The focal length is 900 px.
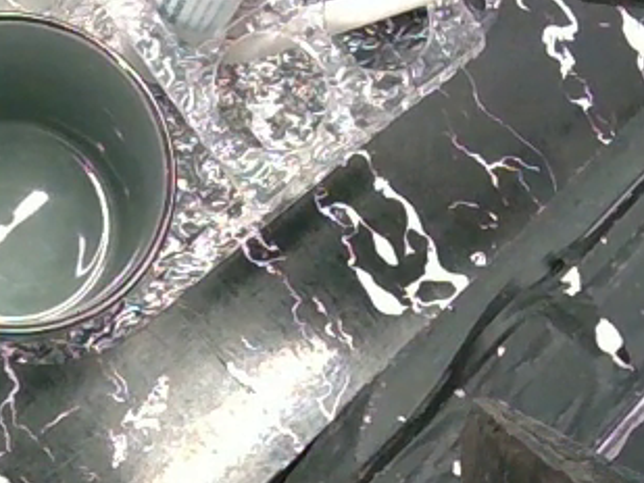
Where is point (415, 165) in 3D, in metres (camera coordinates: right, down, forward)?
(0.038, -0.031, 0.387)

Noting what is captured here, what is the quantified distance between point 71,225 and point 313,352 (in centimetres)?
10.7

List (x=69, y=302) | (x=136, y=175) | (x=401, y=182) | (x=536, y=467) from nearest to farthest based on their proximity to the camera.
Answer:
(x=536, y=467) < (x=136, y=175) < (x=69, y=302) < (x=401, y=182)

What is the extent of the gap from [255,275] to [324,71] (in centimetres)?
9.8

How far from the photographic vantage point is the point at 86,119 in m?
0.292

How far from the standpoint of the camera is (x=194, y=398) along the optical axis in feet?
1.107

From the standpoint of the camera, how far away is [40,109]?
29.9cm

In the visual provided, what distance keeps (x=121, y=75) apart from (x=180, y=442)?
0.475 feet

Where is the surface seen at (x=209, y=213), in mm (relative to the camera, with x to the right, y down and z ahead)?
(-44, -10, 343)

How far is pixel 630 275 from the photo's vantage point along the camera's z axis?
418mm

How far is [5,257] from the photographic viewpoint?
1.026 ft

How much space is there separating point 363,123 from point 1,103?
119mm

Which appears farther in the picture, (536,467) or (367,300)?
(367,300)

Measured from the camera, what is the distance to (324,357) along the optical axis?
359 mm

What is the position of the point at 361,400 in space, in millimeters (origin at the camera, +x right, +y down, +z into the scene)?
(15, 64, 362)

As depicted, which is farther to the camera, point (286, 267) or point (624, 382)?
point (624, 382)

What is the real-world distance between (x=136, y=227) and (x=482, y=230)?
16.5cm

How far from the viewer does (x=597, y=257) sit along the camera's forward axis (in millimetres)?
414

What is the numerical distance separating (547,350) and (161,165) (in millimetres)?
211

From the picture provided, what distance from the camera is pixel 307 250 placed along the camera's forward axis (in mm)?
363

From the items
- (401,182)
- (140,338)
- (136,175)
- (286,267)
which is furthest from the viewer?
(401,182)

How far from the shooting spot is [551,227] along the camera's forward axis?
40.8 centimetres

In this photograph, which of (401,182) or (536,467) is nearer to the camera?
(536,467)
